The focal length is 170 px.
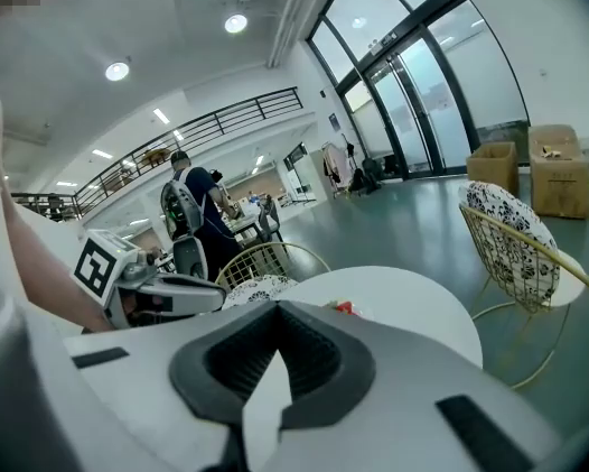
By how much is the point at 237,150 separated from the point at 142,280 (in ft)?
15.72

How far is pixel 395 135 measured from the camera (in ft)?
9.63

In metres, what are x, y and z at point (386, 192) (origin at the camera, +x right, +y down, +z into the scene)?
(1.960, -0.890, 3.296)

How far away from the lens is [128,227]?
3598 mm

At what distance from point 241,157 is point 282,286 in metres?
4.65

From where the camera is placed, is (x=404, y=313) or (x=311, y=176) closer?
(x=404, y=313)

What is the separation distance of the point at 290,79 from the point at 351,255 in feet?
18.08

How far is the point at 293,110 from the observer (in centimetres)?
417.2

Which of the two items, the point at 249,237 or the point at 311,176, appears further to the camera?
the point at 311,176

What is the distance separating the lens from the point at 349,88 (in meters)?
3.07

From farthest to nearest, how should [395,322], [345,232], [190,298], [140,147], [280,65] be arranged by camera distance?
1. [280,65]
2. [140,147]
3. [345,232]
4. [395,322]
5. [190,298]

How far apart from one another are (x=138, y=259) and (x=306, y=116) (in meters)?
5.49

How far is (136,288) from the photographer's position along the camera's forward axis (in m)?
0.14

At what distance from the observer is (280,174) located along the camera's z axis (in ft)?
17.34

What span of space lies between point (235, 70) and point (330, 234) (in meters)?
5.25

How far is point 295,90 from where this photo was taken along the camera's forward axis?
13.524ft

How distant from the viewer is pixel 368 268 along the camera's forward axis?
1.400 feet

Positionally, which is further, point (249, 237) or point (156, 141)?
point (156, 141)

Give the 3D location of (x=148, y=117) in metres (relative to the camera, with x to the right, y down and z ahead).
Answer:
(-3.969, -3.198, 3.006)

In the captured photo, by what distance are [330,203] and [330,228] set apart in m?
1.64

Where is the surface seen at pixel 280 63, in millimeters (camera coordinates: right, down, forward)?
(-337, -5385, 3786)

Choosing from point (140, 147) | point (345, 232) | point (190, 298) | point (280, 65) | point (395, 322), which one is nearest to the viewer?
point (190, 298)

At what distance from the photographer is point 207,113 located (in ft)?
11.73
